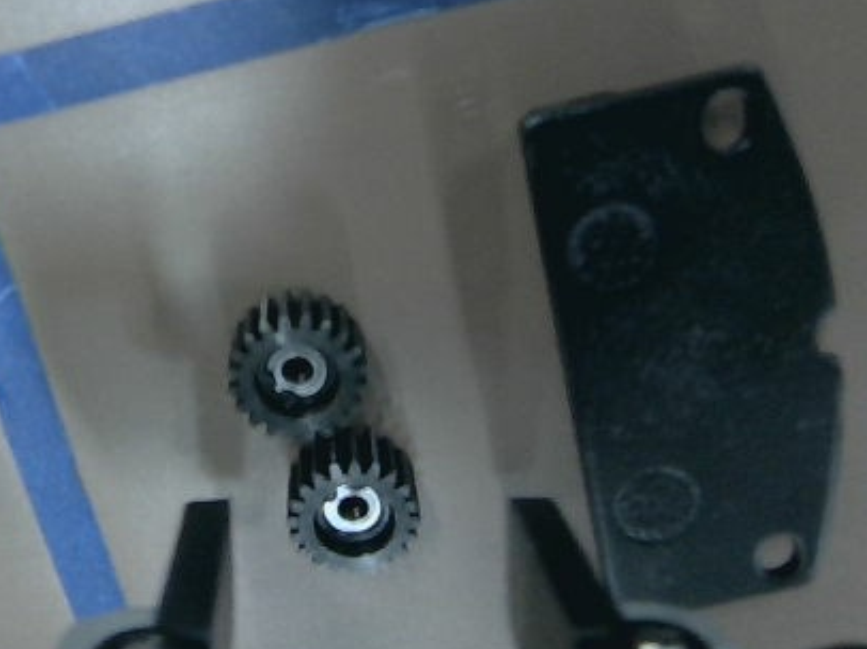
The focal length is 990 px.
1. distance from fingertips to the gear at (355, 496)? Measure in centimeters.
0.9 cm
